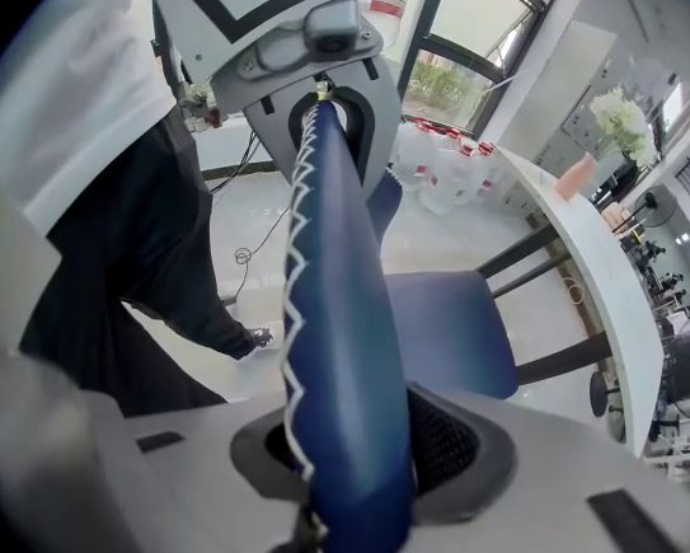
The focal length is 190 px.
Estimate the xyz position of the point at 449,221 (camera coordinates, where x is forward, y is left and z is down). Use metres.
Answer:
(1.322, -0.795, -0.436)

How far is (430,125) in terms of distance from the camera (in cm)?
103.7

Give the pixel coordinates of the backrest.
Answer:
(341, 345)

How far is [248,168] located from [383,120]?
1.656 meters

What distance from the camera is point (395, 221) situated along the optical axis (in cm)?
125.1

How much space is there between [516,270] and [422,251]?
2.838 feet

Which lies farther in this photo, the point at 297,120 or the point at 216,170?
the point at 216,170

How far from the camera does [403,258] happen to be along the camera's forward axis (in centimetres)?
110.8

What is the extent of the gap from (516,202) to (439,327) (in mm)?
1860

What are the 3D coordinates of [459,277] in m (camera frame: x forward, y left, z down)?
(0.523, -0.350, 0.001)

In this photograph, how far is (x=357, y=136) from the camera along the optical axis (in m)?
0.127

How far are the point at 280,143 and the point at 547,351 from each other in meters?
1.726

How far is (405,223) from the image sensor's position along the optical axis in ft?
4.119

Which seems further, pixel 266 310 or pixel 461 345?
pixel 266 310

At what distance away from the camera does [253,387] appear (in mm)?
738

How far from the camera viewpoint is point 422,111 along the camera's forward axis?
135.2 centimetres

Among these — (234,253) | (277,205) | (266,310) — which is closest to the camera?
(266,310)

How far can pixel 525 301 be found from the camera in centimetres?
102.1
